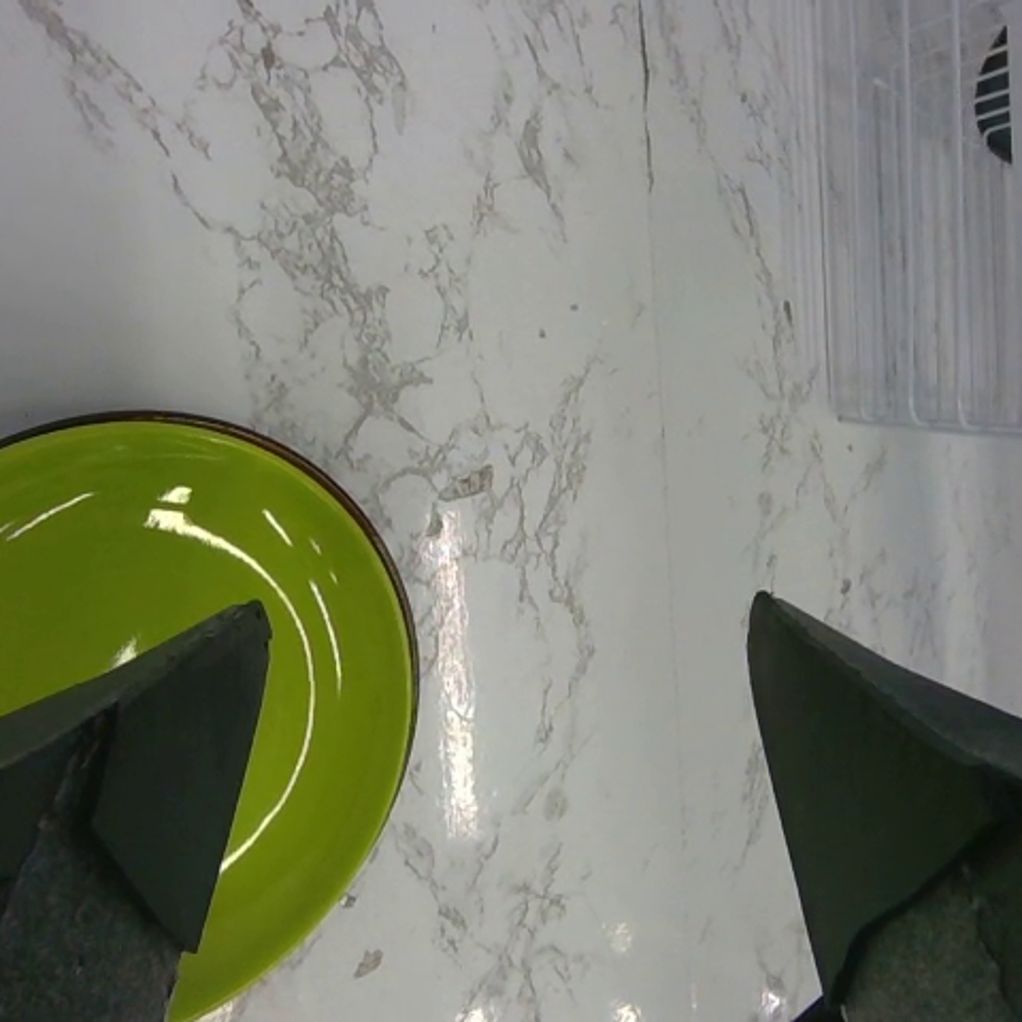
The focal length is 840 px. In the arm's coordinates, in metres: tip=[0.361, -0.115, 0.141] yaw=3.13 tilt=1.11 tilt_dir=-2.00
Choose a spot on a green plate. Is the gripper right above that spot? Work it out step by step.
Green plate: at (86, 537)
Spot straight below the gripper: (232, 604)
Gap right in the picture ≈ -0.044 m
Gap up in the picture ≈ 0.018 m
Picture right, in the arm's axes = (cos(yaw), sin(yaw)) = (cos(3.13), sin(3.13)) = (-1.000, 0.012)
Picture up, in the arm's axes = (-sin(yaw), cos(yaw)) = (-0.012, -1.000)
Move = gap right × picture right + gap up × picture up = -0.044 × (-1.000, 0.012) + 0.018 × (-0.012, -1.000) = (0.044, -0.019) m
Target = tip + move = (0.361, -0.115) + (0.044, -0.019) = (0.405, -0.134) m
Length of the move = √(0.044² + (-0.019)²) = 0.048 m
Lined up (within 0.02 m)? 0.048 ≥ 0.02, so no
